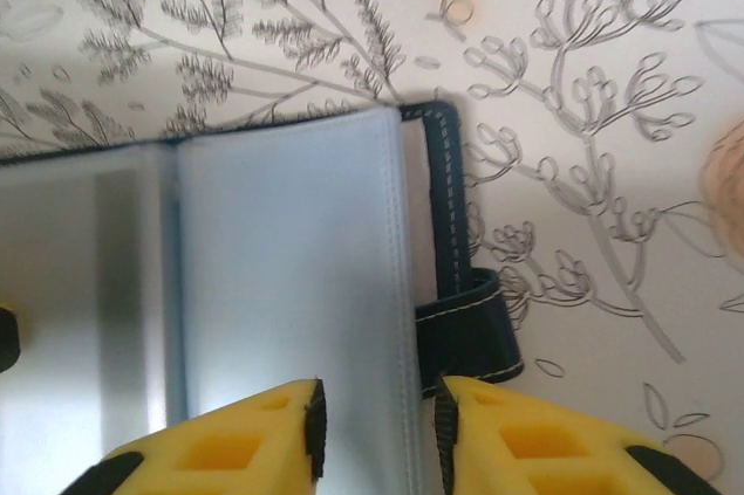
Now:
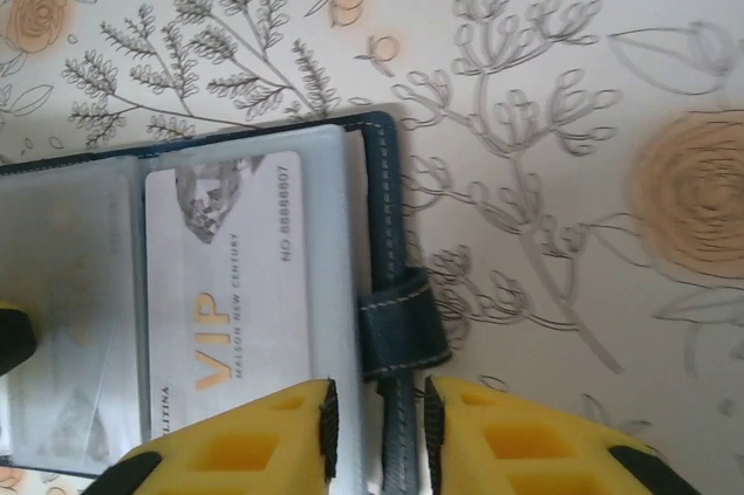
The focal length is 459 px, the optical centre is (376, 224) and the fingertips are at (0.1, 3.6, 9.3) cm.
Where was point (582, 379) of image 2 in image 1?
[643, 368]
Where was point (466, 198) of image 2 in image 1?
[535, 173]
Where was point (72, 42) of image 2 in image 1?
out of view
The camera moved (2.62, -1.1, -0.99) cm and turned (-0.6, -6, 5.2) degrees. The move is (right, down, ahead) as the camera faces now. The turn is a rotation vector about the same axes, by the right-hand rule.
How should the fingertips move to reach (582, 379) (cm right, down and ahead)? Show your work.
In image 1: (643, 368)
Lens distortion: small
Without the rotation = (643, 368) rotated by (0.6, 6, -5.2) degrees = (724, 344)
Parallax in x = 724 - 582 = 142 px
Pixels from centre = 724 - 376 = 348 px
Depth = (focal length * move right - pixels from centre * move ahead) / parallax = (459 * 2.62 - 348 * (-0.99)) / 142 = (1202.58 - (-344.52)) / 142 = 1547.1 / 142 = 10.9 cm
Right of the camera = (x - centre x) * depth / focal length = (582 - 376) * 10.9 / 459 = 4.9 cm
Down from the camera = (y - centre y) * depth / focal length = (379 - 224) * 10.9 / 459 = 3.7 cm
From the fingertips = (right, down, depth) - fingertips = (4.9, 3.7, 10.9) - (0.1, 3.6, 9.3) = (4.8, 0.1, 1.6) cm
If I closed now, would that point be between the fingertips? maybe
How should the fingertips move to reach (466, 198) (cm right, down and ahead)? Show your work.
In image 1: (535, 173)
Lens distortion: small
Without the rotation = (535, 173) rotated by (0.6, 6, -5.2) degrees = (585, 149)
Parallax in x = 585 - 466 = 119 px
Pixels from centre = 585 - 376 = 209 px
Depth = (focal length * move right - pixels from centre * move ahead) / parallax = (459 * 2.62 - 209 * (-0.99)) / 119 = (1202.58 - (-206.91)) / 119 = 1409.49 / 119 = 11.8 cm
Right of the camera = (x - centre x) * depth / focal length = (466 - 376) * 11.8 / 459 = 2.3 cm
Down from the camera = (y - centre y) * depth / focal length = (198 - 224) * 11.8 / 459 = -0.7 cm
From the fingertips = (right, down, depth) - fingertips = (2.3, -0.7, 11.8) - (0.1, 3.6, 9.3) = (2.2, -4.3, 2.5) cm
If I closed now, would that point be between the fingertips? no
